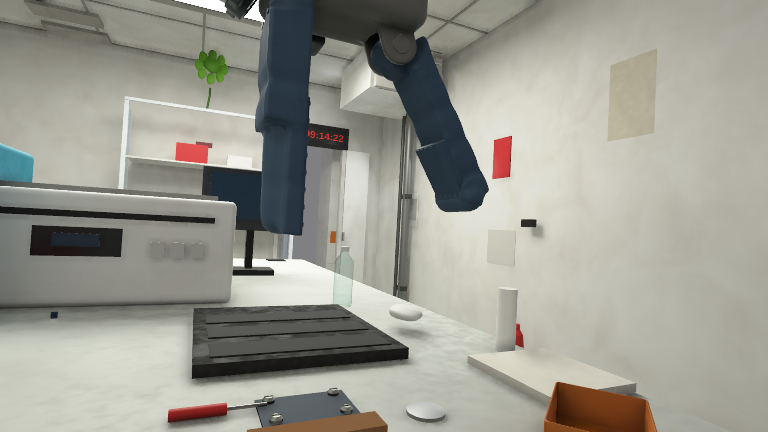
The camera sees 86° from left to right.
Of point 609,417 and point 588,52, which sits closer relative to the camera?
point 609,417

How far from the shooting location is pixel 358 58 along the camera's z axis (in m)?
4.522

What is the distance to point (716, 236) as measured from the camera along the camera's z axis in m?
2.086

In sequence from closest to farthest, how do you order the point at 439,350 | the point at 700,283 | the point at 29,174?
the point at 439,350 < the point at 29,174 < the point at 700,283

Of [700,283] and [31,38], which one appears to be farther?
[31,38]

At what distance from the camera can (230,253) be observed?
1457mm

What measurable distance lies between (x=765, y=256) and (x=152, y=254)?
257.0 cm

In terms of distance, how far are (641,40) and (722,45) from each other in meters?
0.471

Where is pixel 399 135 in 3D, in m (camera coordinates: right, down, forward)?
(0.206, -1.068, 5.491)

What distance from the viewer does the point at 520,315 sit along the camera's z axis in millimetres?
3287

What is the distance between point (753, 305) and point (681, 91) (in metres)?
1.161

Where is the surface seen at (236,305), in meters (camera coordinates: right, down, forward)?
(-0.514, 0.312, 1.441)

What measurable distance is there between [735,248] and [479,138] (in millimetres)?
2247

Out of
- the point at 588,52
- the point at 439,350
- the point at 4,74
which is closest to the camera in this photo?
the point at 439,350

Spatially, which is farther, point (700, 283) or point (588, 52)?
point (588, 52)

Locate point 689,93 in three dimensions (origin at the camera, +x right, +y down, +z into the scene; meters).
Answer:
(1.656, -0.664, 2.243)

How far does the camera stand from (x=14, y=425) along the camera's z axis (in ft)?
1.870

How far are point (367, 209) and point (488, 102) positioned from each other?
2.585 meters

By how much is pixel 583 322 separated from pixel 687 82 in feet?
5.109

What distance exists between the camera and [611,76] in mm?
2680

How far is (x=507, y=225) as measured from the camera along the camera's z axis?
3487 millimetres

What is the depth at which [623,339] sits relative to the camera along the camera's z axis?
2.498 metres

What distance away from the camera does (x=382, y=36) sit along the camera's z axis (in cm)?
21.9
